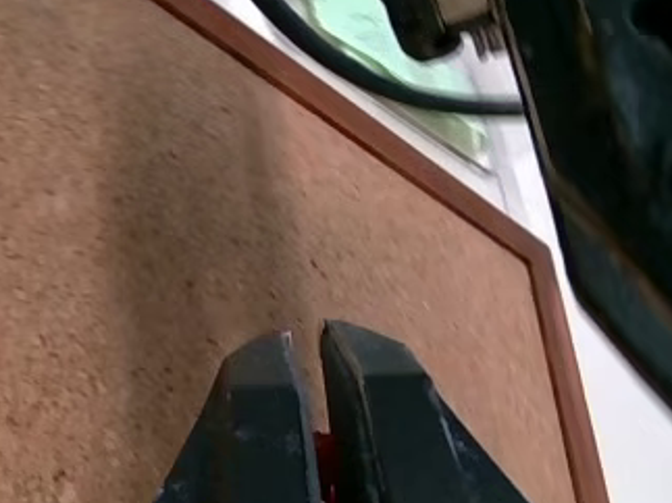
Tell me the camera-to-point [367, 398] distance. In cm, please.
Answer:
7.7 centimetres
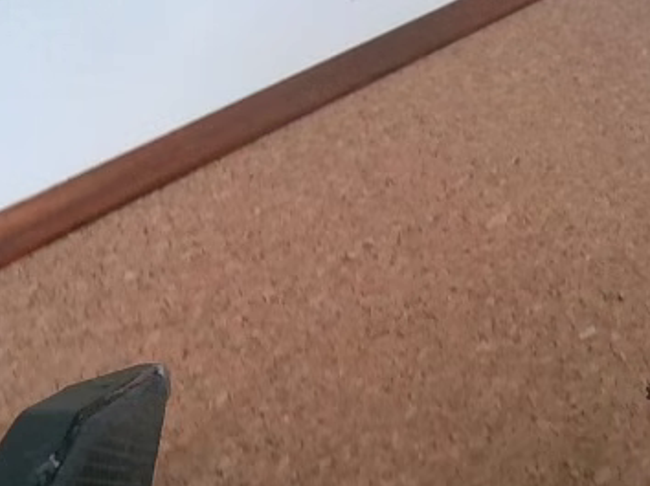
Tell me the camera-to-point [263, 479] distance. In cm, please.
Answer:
13.3 centimetres
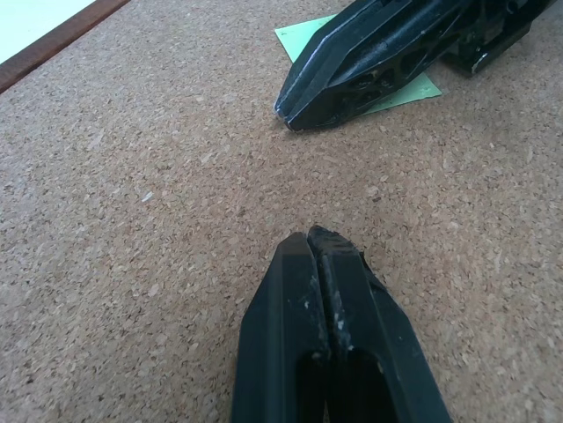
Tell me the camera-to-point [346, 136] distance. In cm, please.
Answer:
12.9 centimetres
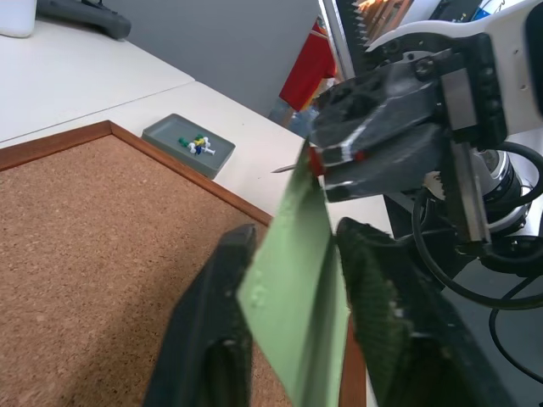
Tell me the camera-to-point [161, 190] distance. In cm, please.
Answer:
28.0 centimetres
